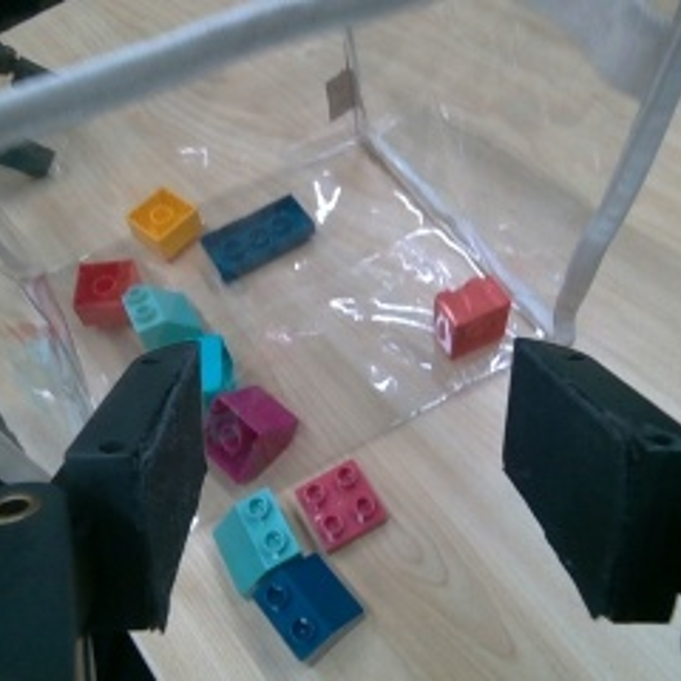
### is the small brick at (341, 506) thinner than 5 cm across
Yes

